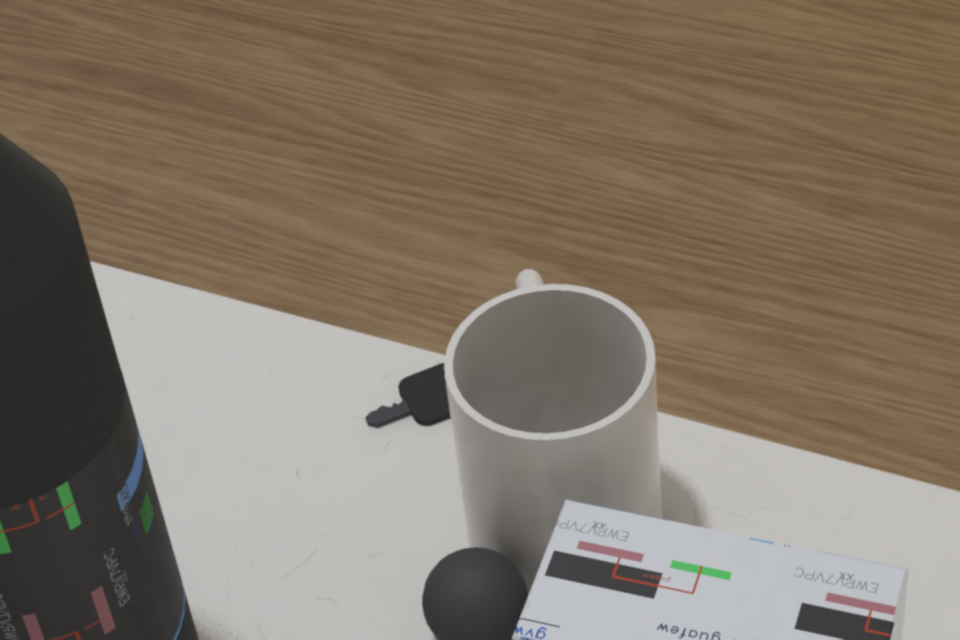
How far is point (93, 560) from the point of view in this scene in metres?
0.77

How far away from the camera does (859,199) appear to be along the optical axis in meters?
2.25

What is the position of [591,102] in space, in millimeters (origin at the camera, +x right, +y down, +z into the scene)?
(114, -223, 2386)

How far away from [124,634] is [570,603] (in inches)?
6.13

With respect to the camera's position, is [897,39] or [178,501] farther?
[897,39]

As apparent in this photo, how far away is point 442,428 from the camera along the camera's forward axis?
95.2 cm

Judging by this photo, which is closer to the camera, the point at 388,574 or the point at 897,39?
the point at 388,574

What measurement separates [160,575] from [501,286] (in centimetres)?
140.9

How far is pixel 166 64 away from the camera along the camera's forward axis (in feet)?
8.15

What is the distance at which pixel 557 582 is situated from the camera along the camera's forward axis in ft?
2.61

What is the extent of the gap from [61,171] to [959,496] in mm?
1612

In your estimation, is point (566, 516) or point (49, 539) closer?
point (49, 539)

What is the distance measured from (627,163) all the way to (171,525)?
4.708ft

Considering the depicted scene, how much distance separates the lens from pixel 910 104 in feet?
7.69

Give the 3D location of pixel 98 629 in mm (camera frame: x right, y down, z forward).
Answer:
(-131, 106, 796)

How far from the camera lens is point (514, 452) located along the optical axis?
82.6 cm

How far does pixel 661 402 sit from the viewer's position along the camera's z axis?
2096mm
